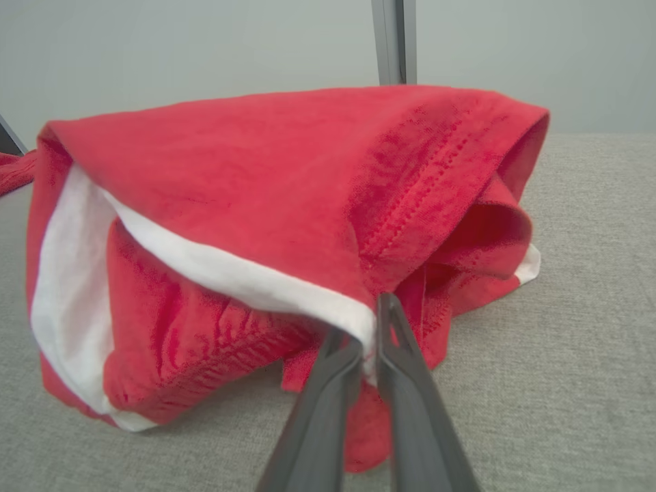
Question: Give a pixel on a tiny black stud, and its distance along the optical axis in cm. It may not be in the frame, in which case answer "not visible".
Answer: not visible

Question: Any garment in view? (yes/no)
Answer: yes

